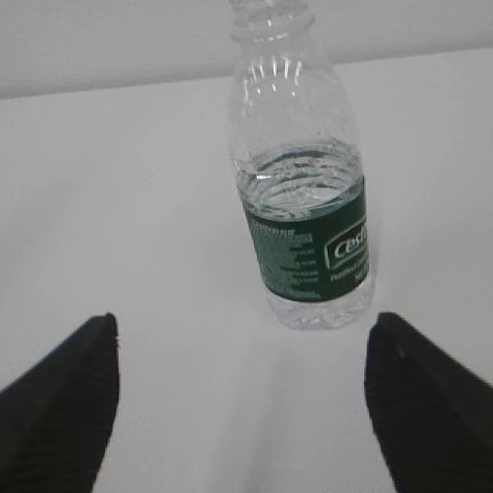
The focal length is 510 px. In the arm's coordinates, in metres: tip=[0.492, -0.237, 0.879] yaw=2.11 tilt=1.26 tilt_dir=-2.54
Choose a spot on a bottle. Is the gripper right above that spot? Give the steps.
Bottle: pixel (309, 202)
Going straight down, the gripper lands: below the image
Error right in the image ≈ 0.024 m
Error up in the image ≈ 0.098 m
Image right, in the arm's axes = (cos(yaw), sin(yaw)) = (cos(2.11), sin(2.11)) = (-0.513, 0.858)
Image up, in the arm's axes = (-sin(yaw), cos(yaw)) = (-0.858, -0.513)
Move = error right × image right + error up × image up = 0.024 × (-0.513, 0.858) + 0.098 × (-0.858, -0.513) = (-0.096, -0.030) m
New position = tip + move = (0.492, -0.237) + (-0.096, -0.030) = (0.396, -0.267) m
Length of the move = √((-0.096)² + (-0.030)²) = 0.101 m
Lined up (within 0.02 m)? 0.101 ≥ 0.02, so no
